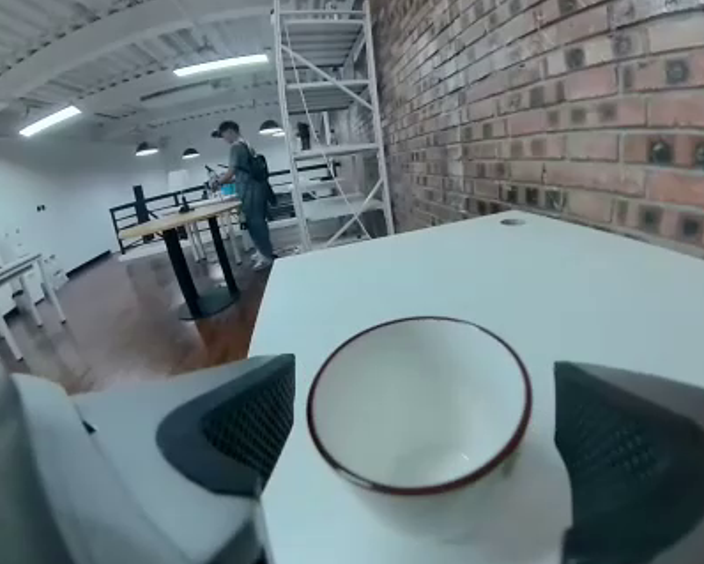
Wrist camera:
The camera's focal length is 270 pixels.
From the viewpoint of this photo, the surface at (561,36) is 27.5 centimetres away.
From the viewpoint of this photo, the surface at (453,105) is 73.4 centimetres away.
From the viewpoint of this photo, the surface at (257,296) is 229.5 centimetres away.
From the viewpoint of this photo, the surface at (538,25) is 31.0 centimetres away.
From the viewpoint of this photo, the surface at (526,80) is 41.2 centimetres away.
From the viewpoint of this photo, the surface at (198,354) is 165.6 centimetres away.
